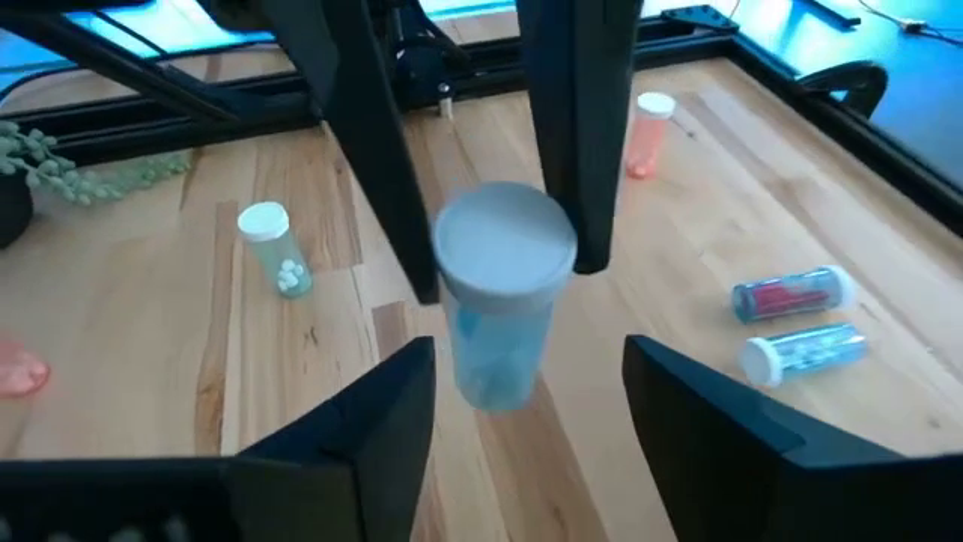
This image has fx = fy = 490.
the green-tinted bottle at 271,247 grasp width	2.4cm.
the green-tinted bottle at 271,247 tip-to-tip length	6.6cm.
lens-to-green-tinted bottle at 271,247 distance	28.2cm.
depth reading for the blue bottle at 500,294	8.3cm.
